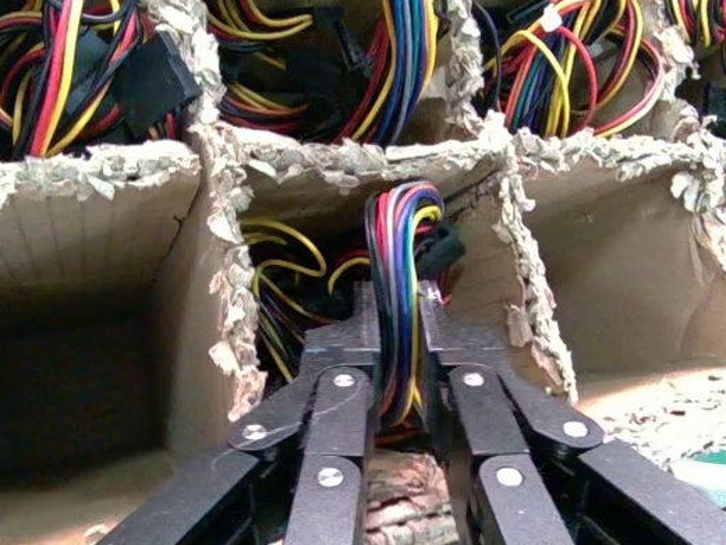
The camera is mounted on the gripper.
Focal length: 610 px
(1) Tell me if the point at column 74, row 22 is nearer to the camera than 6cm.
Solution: no
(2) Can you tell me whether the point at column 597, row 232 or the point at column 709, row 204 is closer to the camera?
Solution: the point at column 709, row 204
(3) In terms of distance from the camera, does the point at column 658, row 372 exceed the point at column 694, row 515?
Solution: yes
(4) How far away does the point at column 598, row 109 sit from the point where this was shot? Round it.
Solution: 24cm
